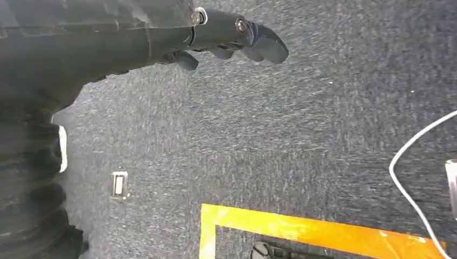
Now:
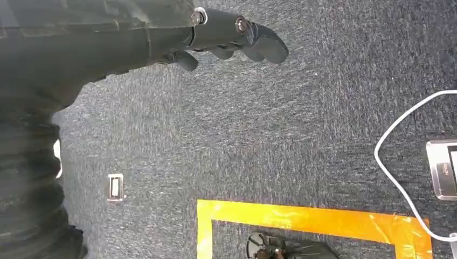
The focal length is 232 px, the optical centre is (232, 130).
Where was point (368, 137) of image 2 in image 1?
[383, 152]
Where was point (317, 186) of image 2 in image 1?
[327, 199]
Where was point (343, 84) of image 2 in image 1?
[358, 95]
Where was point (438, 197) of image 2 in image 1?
[456, 219]
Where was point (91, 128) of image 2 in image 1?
[97, 124]
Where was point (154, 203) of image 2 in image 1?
[157, 204]
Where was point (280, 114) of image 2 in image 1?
[291, 121]
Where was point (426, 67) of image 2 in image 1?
[449, 82]
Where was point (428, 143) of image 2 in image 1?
[448, 161]
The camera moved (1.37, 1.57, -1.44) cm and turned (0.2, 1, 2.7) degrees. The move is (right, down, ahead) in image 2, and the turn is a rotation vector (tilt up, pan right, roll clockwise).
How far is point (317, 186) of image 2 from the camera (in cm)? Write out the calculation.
Match in image 1: (327, 199)
Lens distortion: small
Without the rotation = (327, 199) rotated by (-0.2, -1, -2.7) degrees = (326, 195)
Disparity in x = 326 - 317 = 9 px, too small to triangulate
Depth by eye ≈ 53.4 cm
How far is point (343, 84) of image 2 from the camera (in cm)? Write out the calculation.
Match in image 1: (358, 95)
Lens distortion: small
Without the rotation = (358, 95) rotated by (-0.2, -1, -2.7) degrees = (351, 90)
Disparity in x = 351 - 343 = 8 px, too small to triangulate
Depth by eye ≈ 53.1 cm
